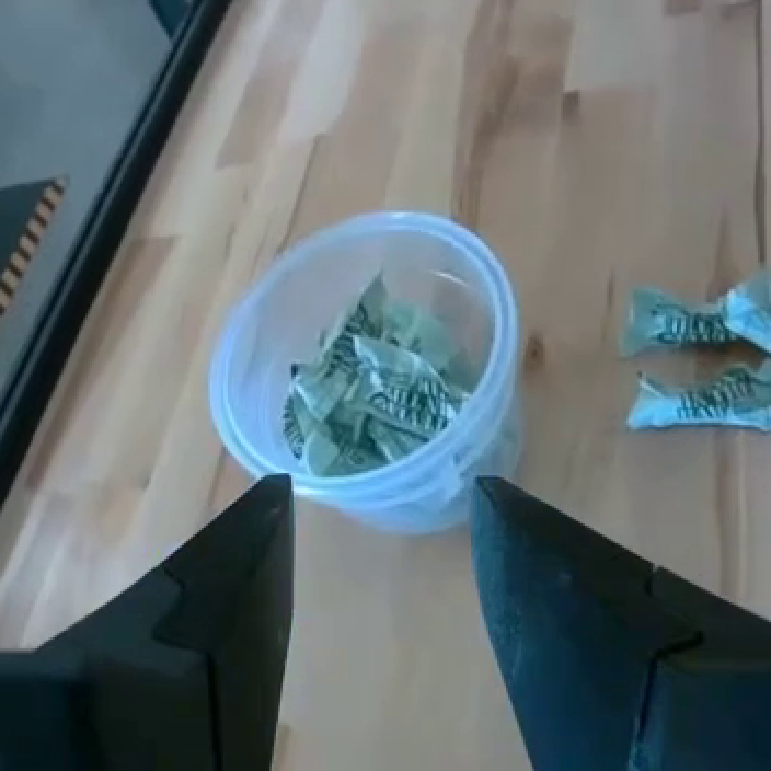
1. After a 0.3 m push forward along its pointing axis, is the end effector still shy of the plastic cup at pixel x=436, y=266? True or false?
false
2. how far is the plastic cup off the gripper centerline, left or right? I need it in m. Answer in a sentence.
I'd say 0.030 m to the right.
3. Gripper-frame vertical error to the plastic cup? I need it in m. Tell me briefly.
0.009 m up in the tool frame.
